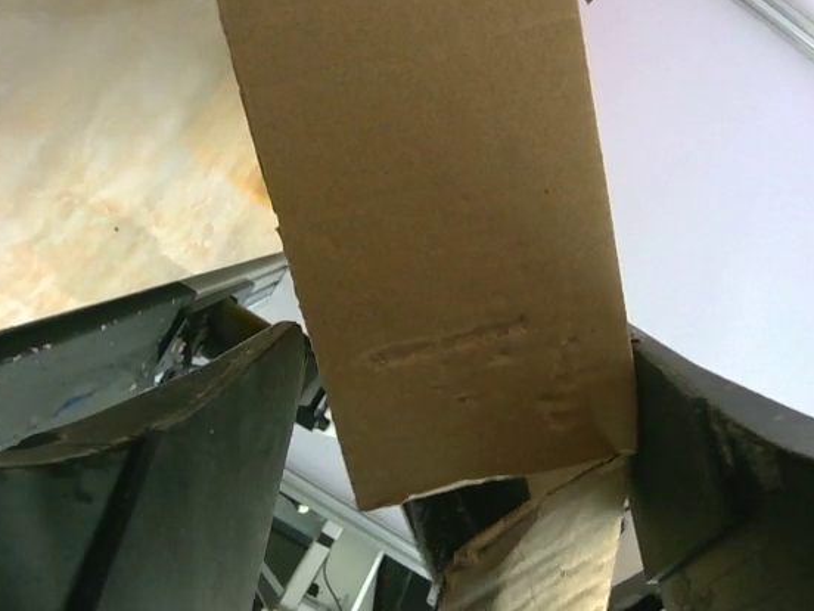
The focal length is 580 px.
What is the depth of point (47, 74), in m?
0.18
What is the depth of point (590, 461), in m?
0.11
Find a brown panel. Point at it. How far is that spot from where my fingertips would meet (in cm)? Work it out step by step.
Where the fingertips would meet: pixel (449, 332), depth ≈ 14.9 cm
Brown panel: pixel (438, 198), depth ≈ 9.8 cm
Ahead = object depth - fingertip depth = 9.8 - 14.9 = -5.1 cm
Right of the fingertips ≈ -0.2 cm
Down from the fingertips ≈ -2.9 cm
Straight-line distance = √(ahead² + right² + down²) = √((-5.1)² + (-0.2)² + (-2.9)²) = 5.9 cm
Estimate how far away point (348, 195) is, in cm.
9.8
